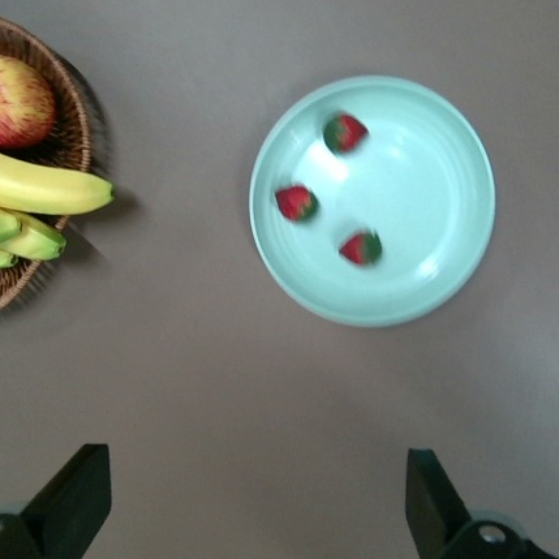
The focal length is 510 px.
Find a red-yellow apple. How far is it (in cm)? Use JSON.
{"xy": [1, 102], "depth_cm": 38.4}
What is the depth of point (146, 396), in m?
0.491
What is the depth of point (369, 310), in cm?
43.2
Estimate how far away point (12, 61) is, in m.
0.390
